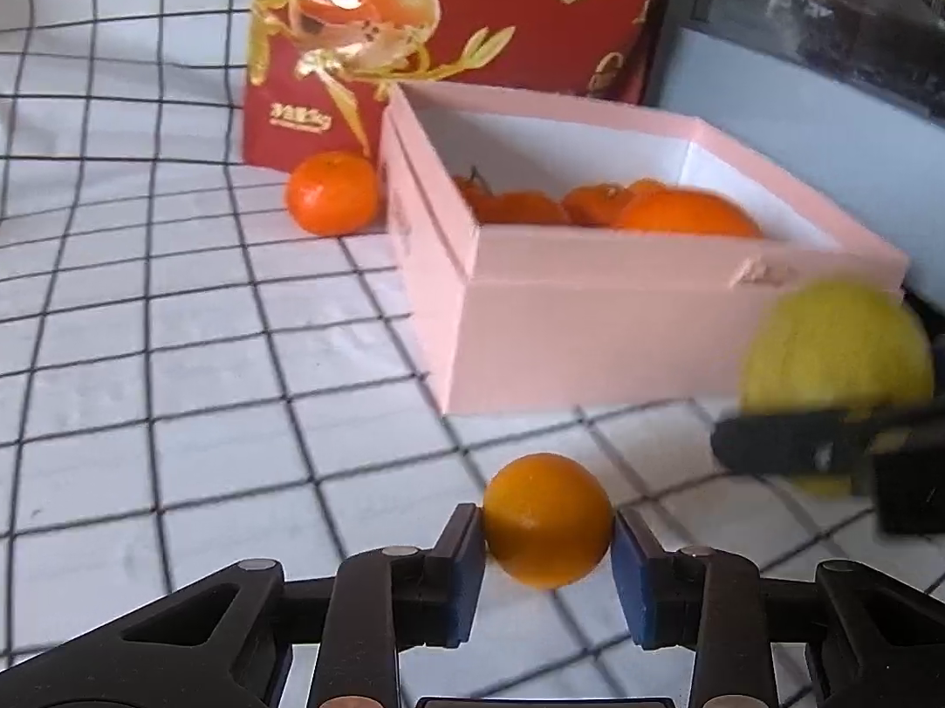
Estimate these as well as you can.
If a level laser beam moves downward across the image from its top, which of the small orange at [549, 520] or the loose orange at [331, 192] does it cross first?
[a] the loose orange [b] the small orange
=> [a] the loose orange
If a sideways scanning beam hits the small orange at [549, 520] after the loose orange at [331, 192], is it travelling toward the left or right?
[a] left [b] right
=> [b] right
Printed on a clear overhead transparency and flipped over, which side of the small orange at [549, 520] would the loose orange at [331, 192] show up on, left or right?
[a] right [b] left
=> [a] right
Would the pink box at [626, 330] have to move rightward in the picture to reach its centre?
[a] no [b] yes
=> [a] no
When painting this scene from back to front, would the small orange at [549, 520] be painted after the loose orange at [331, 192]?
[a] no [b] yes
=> [b] yes
